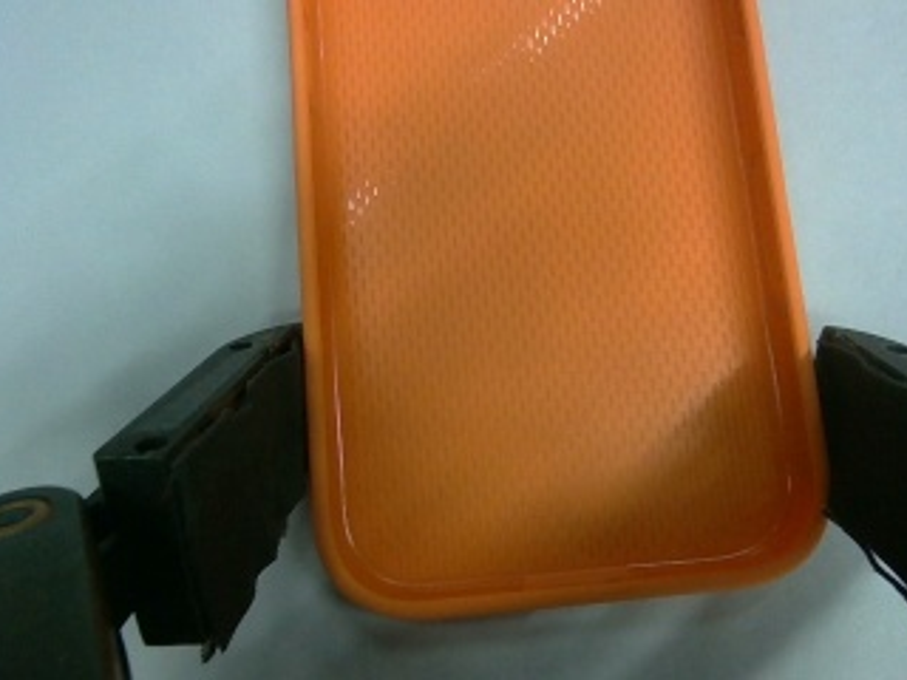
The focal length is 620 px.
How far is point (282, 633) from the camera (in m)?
0.10
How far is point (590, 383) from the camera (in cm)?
9.0
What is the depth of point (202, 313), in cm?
10.3
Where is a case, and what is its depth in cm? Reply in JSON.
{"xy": [554, 284], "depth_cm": 9.2}
